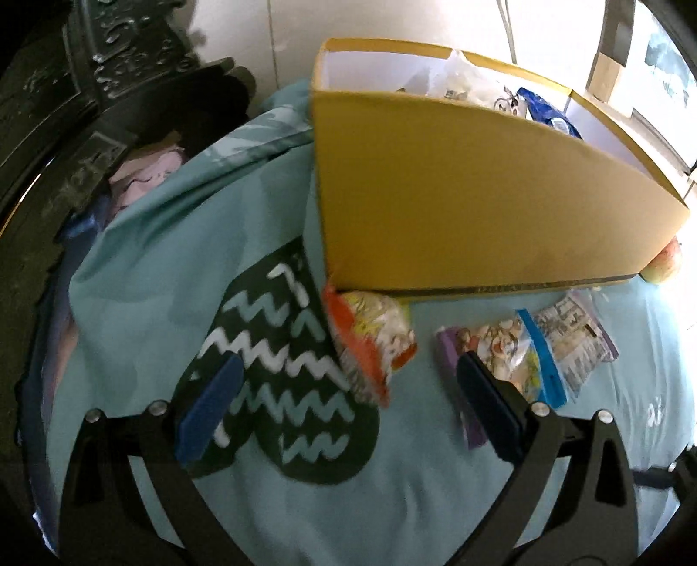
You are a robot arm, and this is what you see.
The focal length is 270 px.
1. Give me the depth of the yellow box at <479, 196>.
8.9cm
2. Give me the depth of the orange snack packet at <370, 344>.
11.1cm
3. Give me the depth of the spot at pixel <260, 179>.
19.6cm
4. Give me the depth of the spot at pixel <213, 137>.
23.7cm
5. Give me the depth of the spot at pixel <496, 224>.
10.2cm
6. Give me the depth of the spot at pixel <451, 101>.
6.1cm
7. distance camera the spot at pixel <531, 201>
8.9cm
